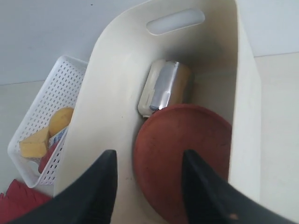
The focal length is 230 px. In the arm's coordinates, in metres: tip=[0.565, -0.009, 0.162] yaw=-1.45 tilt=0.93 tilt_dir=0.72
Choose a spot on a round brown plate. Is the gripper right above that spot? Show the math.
Round brown plate: pixel (169, 148)
Going straight down, the gripper lands at: (248, 182)
Error right in the picture: about -0.078 m
Error up in the picture: about 0.039 m
Picture right, in the arm's axes = (cos(yaw), sin(yaw)) = (cos(-1.45), sin(-1.45)) = (0.121, -0.993)
Picture up, in the arm's axes = (-sin(yaw), cos(yaw)) = (0.993, 0.121)
Move = error right * picture right + error up * picture up = -0.078 * (0.121, -0.993) + 0.039 * (0.993, 0.121) = (0.029, 0.082) m
Target = tip + move = (0.565, -0.009) + (0.029, 0.082) = (0.594, 0.073) m
Length of the move = sqrt(0.029^2 + 0.082^2) = 0.087 m
Lined up (within 0.02 m)? 0.087 >= 0.02, so no
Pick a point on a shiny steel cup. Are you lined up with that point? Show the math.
Shiny steel cup: pixel (164, 89)
Going straight down, the gripper lands at: (248, 182)
Error right in the picture: about -0.075 m
Error up in the picture: about 0.114 m
Picture right, in the arm's axes = (cos(yaw), sin(yaw)) = (cos(-1.45), sin(-1.45)) = (0.121, -0.993)
Picture up, in the arm's axes = (-sin(yaw), cos(yaw)) = (0.993, 0.121)
Move = error right * picture right + error up * picture up = -0.075 * (0.121, -0.993) + 0.114 * (0.993, 0.121) = (0.104, 0.088) m
Target = tip + move = (0.565, -0.009) + (0.104, 0.088) = (0.669, 0.079) m
Length of the move = sqrt(0.104^2 + 0.088^2) = 0.136 m
Lined up (within 0.02 m)? 0.136 >= 0.02, so no
